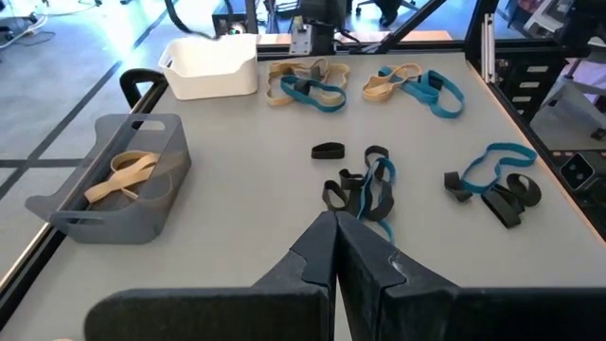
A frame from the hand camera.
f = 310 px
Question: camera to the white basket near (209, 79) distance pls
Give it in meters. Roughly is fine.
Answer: 0.62 meters.

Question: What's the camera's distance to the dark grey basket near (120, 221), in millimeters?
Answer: 365 millimeters.

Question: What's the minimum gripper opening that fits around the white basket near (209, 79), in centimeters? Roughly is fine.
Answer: 19 centimeters.

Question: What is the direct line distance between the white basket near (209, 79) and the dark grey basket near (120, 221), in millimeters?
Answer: 359 millimeters.

